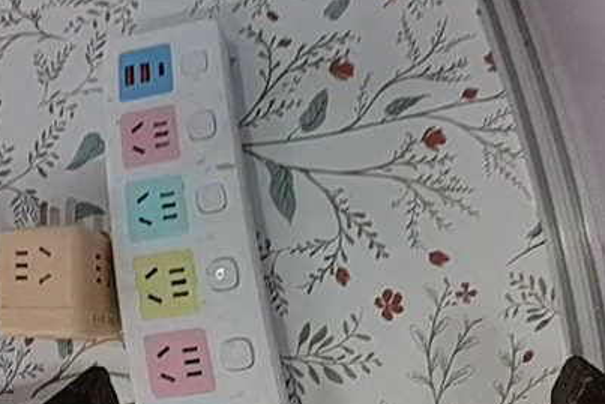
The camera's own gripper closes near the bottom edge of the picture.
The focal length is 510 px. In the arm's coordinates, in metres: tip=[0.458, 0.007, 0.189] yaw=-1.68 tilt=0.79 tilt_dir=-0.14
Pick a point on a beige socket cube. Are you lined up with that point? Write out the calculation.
Beige socket cube: pixel (53, 272)
Spot straight below the gripper: (322, 347)
Offset right in the picture ~ -0.132 m
Offset up in the picture ~ 0.033 m
Picture right, in the arm's axes = (cos(yaw), sin(yaw)) = (cos(-1.68), sin(-1.68)) = (-0.109, -0.994)
Picture up, in the arm's axes = (-sin(yaw), cos(yaw)) = (0.994, -0.109)
Move = offset right * picture right + offset up * picture up = -0.132 * (-0.109, -0.994) + 0.033 * (0.994, -0.109) = (0.047, 0.128) m
New position = tip + move = (0.458, 0.007) + (0.047, 0.128) = (0.505, 0.135) m
Length of the move = sqrt(0.047**2 + 0.128**2) = 0.136 m
Lined up (within 0.02 m)? 0.136 >= 0.02, so no
